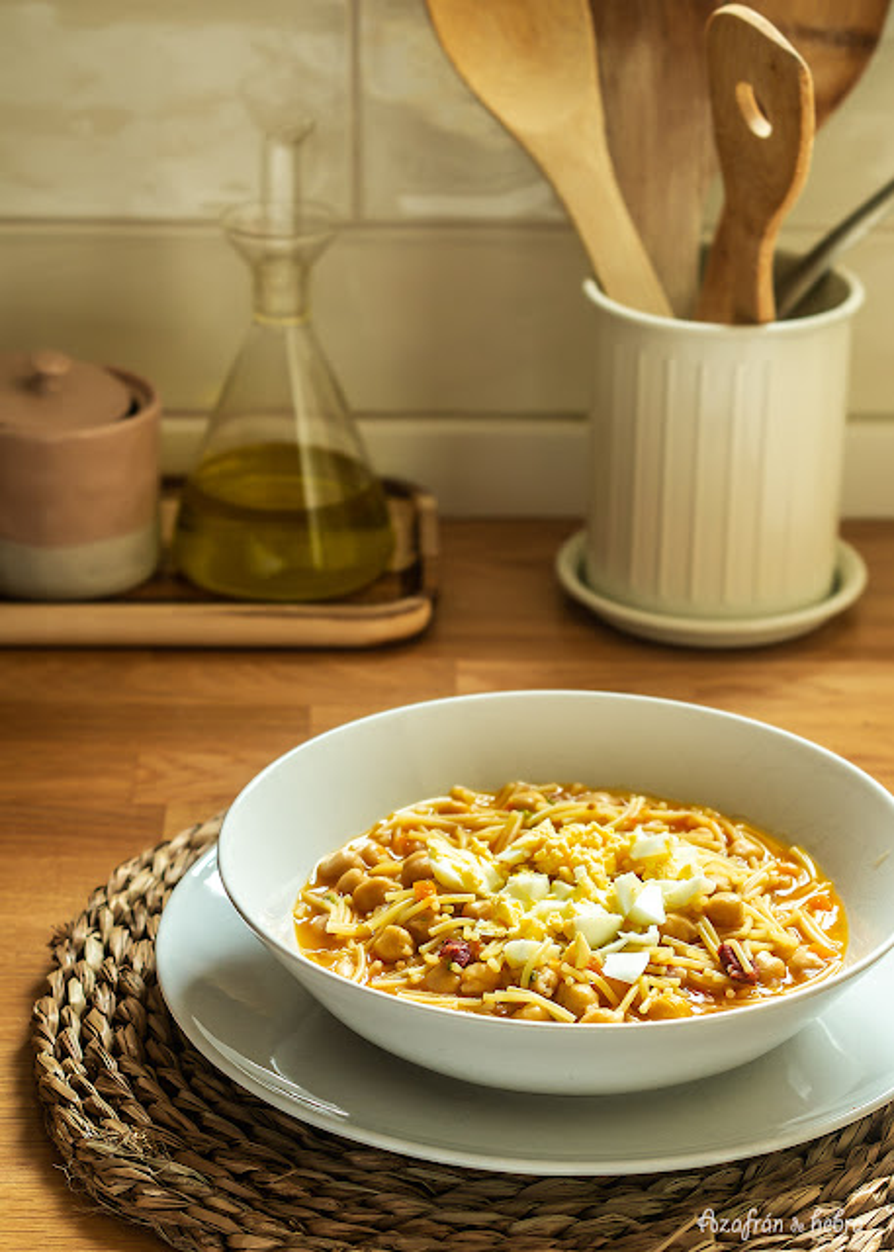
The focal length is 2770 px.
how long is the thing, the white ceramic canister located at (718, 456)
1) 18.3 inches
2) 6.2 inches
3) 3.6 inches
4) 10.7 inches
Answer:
2)
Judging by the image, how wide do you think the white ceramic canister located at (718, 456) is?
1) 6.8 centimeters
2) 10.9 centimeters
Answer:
2)
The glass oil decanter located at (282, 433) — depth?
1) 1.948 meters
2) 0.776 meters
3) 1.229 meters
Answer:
3)
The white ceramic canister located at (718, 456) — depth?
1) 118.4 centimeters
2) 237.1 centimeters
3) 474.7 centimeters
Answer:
1)
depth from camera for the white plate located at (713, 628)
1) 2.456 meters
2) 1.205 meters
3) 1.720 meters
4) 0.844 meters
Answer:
2)
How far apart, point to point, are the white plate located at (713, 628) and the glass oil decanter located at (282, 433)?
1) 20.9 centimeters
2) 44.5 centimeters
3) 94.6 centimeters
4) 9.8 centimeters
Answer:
1)
